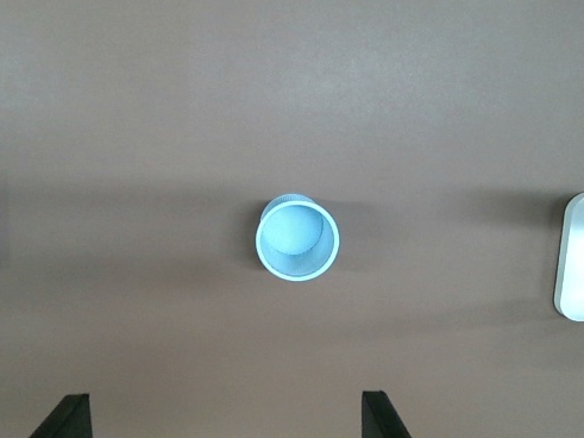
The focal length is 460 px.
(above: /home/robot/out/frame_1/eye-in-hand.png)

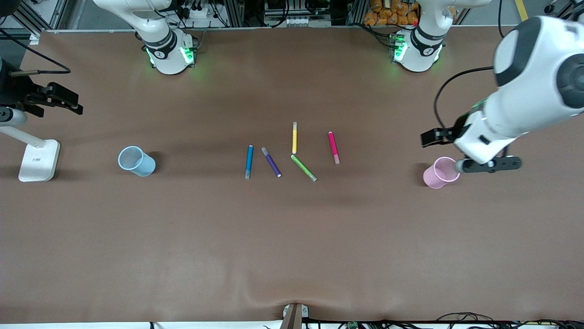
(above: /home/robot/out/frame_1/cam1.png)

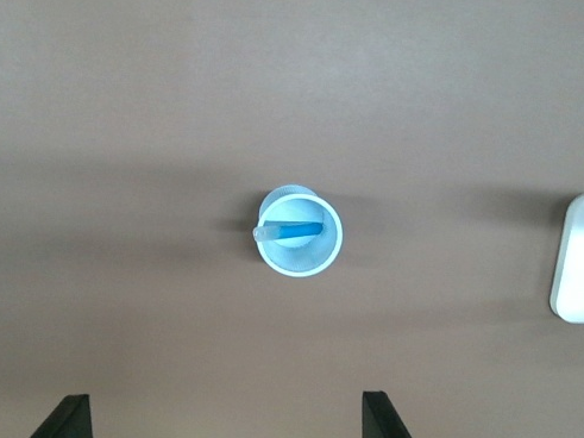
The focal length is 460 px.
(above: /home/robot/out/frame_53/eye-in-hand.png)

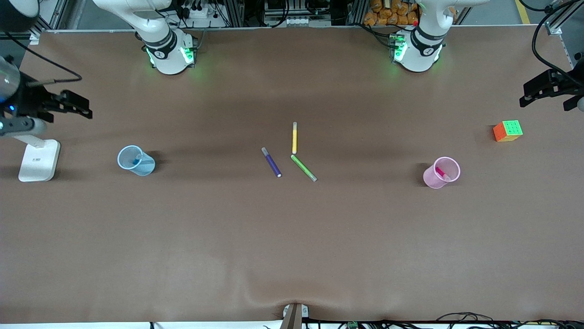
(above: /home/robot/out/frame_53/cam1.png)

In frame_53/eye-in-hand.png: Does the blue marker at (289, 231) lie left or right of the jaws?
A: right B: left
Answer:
A
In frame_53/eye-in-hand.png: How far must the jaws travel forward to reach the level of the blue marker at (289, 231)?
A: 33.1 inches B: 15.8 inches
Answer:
B
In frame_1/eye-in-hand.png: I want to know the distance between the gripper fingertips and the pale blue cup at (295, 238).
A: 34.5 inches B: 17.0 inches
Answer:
B
